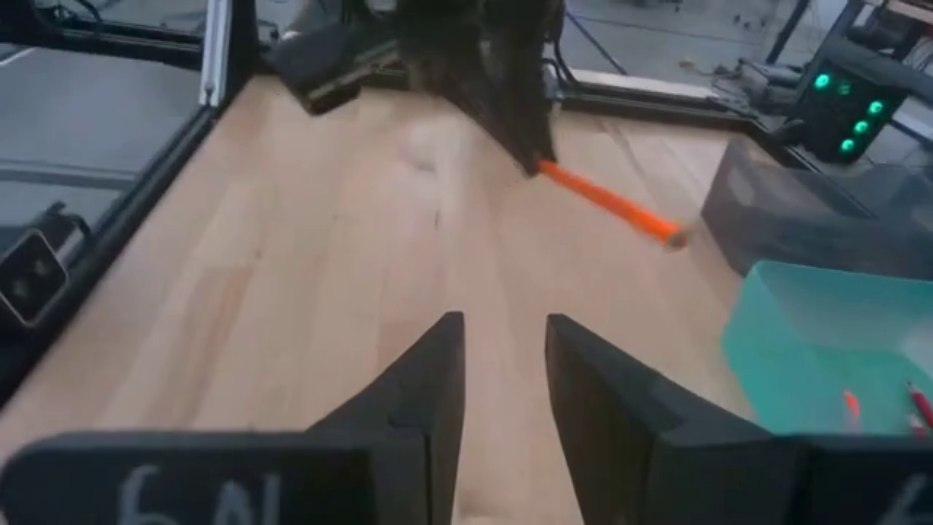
Poking the teal tray at (827, 334) so it moves toward the image's vertical centre line: right or left side? right
If this photo were printed on thin paper and viewed from the front, which side would the teal tray at (827, 334) be on, left or right? right
